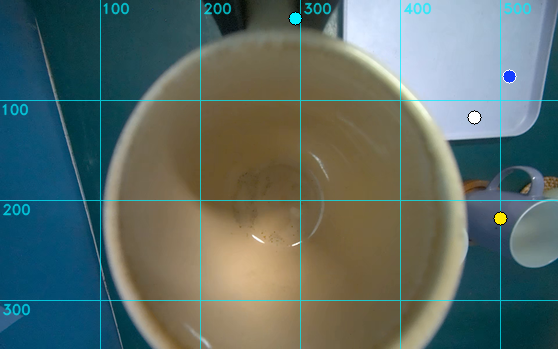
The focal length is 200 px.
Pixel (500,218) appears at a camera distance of 26.6 cm.
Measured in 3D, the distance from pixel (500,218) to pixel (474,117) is 15.0 cm.
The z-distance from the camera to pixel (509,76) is 29.9 cm.
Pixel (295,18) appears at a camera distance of 5.8 cm.
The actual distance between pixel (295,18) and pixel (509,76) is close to 43.9 cm.
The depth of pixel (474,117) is 30.9 cm.
